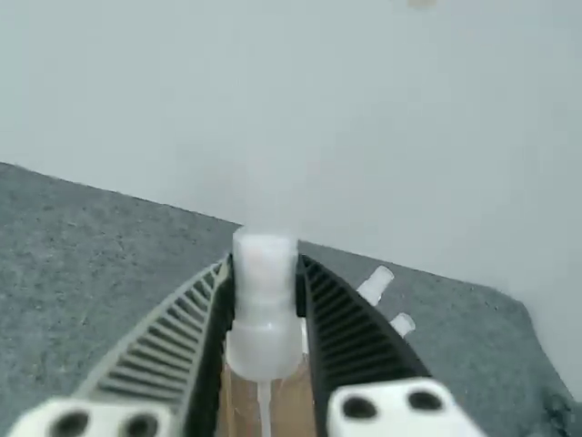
Input: distance camera the spot at <19, 75>
Measure in centimetres. Digits only.
Output: 40.2
Input: Measure the spot at <128, 357> to the spot at <291, 70>, straight line. Measure in centimetres. Digits only.
Output: 39.6
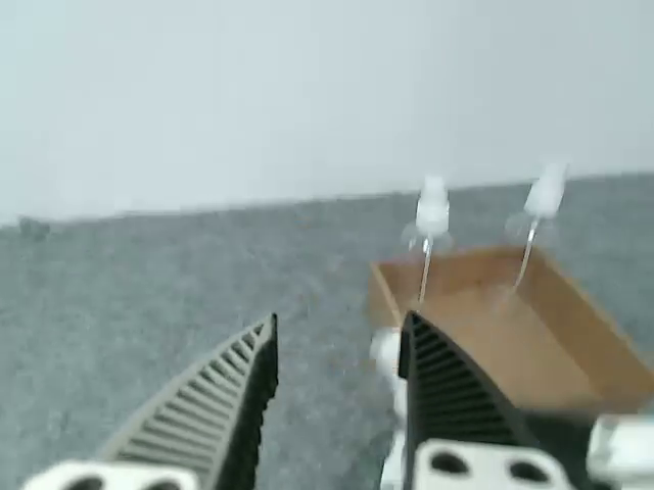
Input: distance camera the spot at <352, 293>
Measure in centimetres. Digits only.
Output: 41.8
Input: Measure the spot at <129, 28> to the spot at <352, 293>, straight line. Measure in centimetres. Digits only.
Output: 29.9
